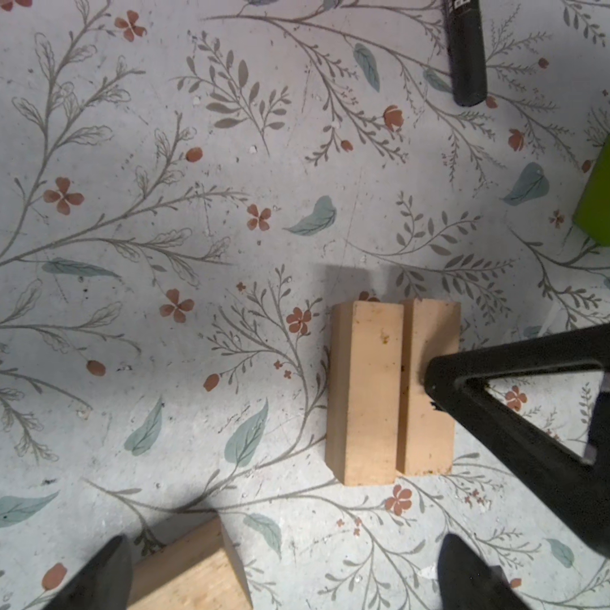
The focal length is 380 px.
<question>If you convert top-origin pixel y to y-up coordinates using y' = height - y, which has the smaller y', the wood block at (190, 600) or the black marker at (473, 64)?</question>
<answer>The wood block</answer>
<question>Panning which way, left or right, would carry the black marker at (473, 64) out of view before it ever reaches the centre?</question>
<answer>Left</answer>
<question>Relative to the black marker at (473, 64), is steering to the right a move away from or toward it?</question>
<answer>Toward</answer>
